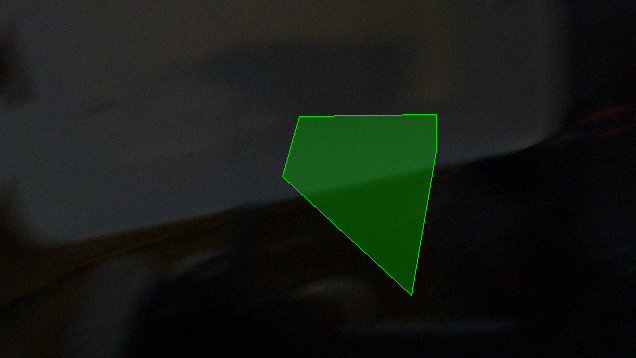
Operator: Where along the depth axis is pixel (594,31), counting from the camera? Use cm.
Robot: 49.8 centimetres.
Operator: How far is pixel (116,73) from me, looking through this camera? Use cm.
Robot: 44.7 centimetres.
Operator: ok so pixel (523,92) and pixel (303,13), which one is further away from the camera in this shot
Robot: Pixel (303,13).
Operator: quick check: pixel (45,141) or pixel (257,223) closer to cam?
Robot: Pixel (45,141).
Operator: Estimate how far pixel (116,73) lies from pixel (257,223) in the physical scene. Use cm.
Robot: 20.5 centimetres.
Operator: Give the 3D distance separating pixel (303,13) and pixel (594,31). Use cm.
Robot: 30.1 centimetres.
